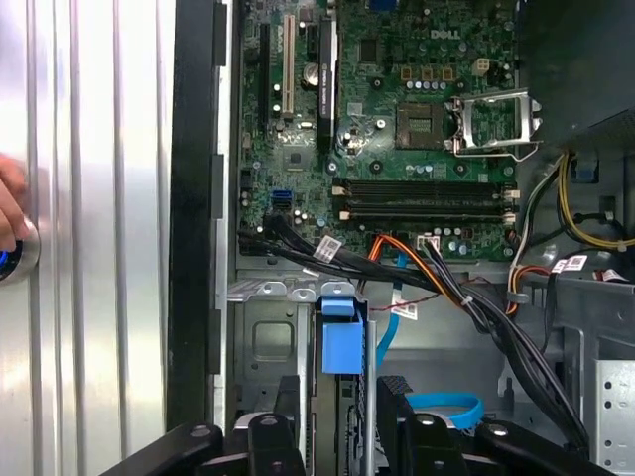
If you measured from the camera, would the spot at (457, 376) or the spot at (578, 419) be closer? the spot at (578, 419)
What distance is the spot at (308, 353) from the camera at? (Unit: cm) ~21.2 cm
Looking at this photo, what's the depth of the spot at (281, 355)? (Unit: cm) ~36.1 cm
